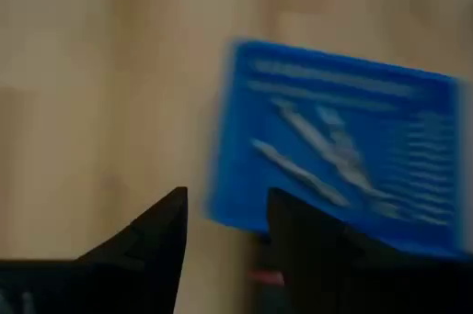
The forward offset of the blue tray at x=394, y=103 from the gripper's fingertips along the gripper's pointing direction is 12.2 centimeters.
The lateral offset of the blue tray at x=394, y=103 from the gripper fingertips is 12.9 centimeters to the right.
